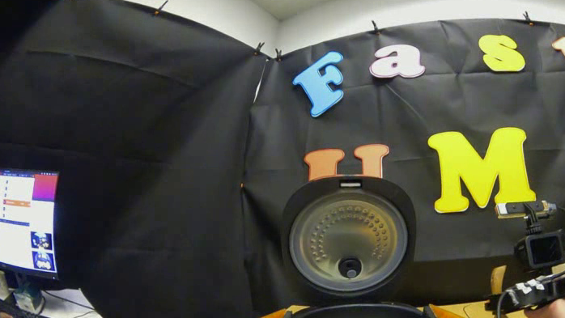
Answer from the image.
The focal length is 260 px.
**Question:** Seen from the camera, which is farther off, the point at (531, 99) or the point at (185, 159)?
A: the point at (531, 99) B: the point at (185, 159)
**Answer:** B

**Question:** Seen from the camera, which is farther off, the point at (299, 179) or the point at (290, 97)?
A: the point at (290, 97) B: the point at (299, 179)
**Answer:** A

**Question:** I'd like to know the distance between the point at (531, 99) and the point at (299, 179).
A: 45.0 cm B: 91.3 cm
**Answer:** B

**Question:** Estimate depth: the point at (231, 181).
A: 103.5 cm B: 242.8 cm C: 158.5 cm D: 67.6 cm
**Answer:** A

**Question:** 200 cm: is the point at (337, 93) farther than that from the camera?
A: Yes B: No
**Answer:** B

